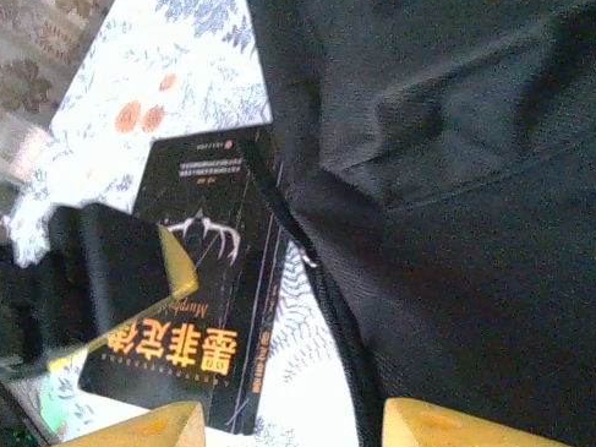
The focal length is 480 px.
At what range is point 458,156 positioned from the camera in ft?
0.50

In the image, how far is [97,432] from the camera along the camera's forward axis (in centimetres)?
7.5

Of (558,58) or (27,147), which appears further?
(27,147)

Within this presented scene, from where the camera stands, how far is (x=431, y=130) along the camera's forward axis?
0.15 meters

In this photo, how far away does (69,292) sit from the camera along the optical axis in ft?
0.64

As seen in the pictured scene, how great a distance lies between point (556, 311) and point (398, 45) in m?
0.09

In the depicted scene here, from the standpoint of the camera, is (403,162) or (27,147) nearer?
(403,162)

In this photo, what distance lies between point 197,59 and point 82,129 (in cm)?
16.4

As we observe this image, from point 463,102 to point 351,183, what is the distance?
4.3 centimetres

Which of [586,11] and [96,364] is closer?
[586,11]

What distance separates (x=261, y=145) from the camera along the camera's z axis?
35.0 centimetres

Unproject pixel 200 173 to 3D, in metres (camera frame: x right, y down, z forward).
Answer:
(-0.075, -0.038, 0.367)

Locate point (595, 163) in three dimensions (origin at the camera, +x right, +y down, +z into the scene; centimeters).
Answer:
(8.2, -1.7, 13.3)

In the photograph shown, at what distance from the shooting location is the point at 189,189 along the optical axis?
0.37 m

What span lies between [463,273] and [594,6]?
0.08 m

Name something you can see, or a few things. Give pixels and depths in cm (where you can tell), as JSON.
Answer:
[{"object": "book", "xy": [201, 290]}, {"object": "bag", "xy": [481, 191], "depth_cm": 14.9}]

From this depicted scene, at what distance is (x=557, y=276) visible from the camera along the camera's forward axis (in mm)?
130

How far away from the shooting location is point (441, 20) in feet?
0.49
